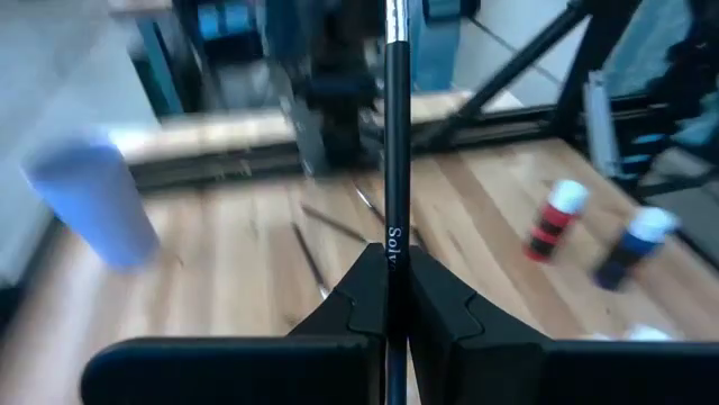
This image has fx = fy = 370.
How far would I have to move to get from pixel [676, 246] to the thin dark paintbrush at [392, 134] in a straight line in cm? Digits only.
49.9
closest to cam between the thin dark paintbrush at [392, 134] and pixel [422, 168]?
thin dark paintbrush at [392, 134]
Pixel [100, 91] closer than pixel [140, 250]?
no
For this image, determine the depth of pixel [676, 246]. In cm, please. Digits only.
42.6
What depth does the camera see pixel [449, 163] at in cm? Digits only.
54.1
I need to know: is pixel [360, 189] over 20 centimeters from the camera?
yes
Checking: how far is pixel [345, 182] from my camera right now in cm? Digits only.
50.9
